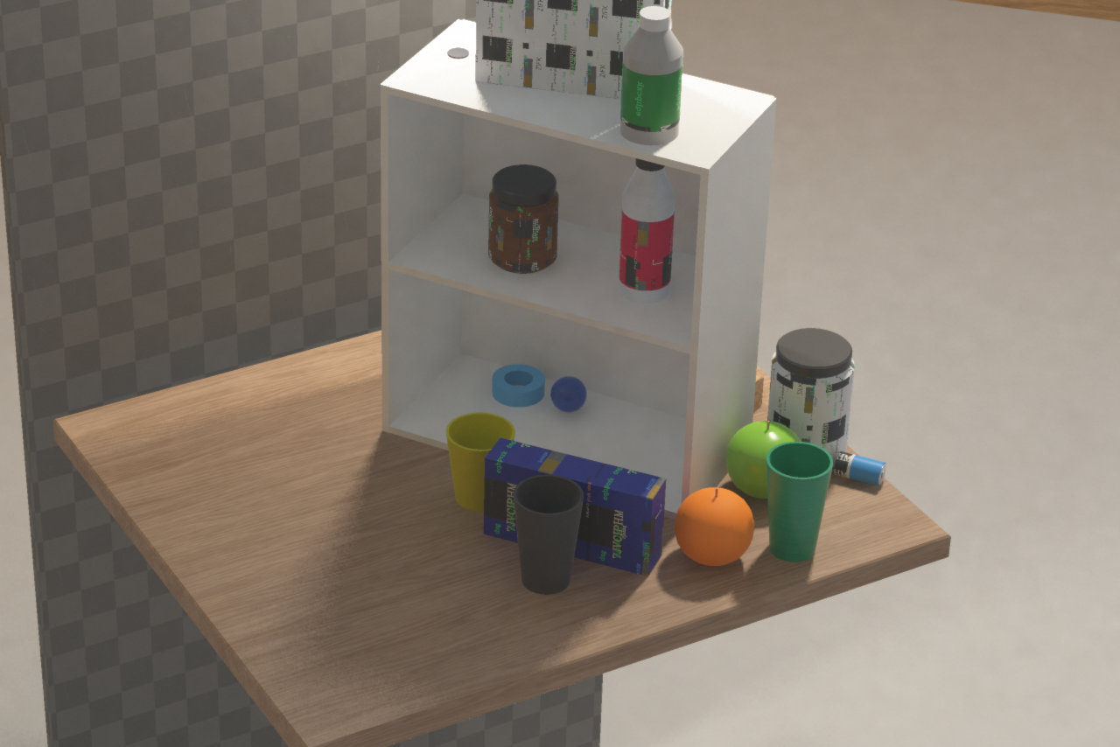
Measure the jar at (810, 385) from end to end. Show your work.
True size ≈ 12.2 cm
Endpoints: (806, 442), (816, 328)
Size in the image = √((816 − 806)² + (442 − 328)²) = 114 px
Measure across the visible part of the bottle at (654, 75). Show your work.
True size ≈ 5.8 cm
Endpoints: (622, 74), (682, 77)
Size in the image = √((682 − 622)² + (77 − 74)²) = 60 px
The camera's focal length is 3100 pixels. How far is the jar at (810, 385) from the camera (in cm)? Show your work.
Depth = focal length × true size / size in the image = 3100 × 12.2 / 114 = 331.8 cm
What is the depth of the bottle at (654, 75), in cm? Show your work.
Depth = focal length × true size / size in the image = 3100 × 5.8 / 60 = 299.7 cm
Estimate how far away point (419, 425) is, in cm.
336.3
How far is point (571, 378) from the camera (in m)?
3.38
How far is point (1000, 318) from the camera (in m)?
5.21
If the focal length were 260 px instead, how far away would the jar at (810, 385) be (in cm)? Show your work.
Depth = focal length × true size / size in the image = 260 × 12.2 / 114 = 27.8 cm
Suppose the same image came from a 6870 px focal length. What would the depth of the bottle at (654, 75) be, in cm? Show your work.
Depth = focal length × true size / size in the image = 6870 × 5.8 / 60 = 664.1 cm
